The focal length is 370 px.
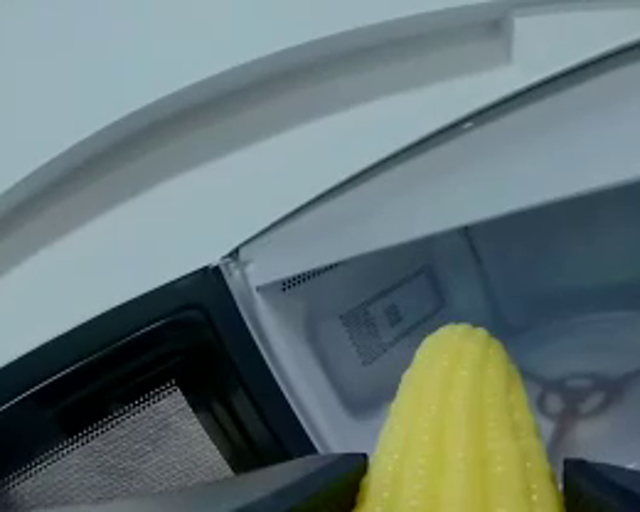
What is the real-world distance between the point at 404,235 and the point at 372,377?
0.227 m

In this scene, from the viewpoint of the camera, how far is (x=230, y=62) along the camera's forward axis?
971 mm

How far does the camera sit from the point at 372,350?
343 mm

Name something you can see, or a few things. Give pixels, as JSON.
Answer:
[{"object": "glass turntable", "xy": [631, 380]}]

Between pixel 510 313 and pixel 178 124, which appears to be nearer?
pixel 510 313

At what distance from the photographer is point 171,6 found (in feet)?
3.203

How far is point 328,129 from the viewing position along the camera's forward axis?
1117 millimetres

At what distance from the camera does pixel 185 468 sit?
0.273 meters

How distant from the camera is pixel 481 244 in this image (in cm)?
42.4

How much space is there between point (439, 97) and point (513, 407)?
3.853 feet

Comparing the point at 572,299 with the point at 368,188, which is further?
the point at 572,299

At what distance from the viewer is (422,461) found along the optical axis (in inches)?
3.07

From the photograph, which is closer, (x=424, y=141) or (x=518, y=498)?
(x=518, y=498)

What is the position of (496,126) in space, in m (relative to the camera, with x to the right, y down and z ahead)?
(0.047, -0.038, 0.094)

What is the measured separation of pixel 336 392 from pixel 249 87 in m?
1.029

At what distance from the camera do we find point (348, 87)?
43.58 inches

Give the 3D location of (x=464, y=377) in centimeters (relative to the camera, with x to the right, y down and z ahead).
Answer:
(4.0, 3.6, 9.9)

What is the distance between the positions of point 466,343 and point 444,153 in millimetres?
62
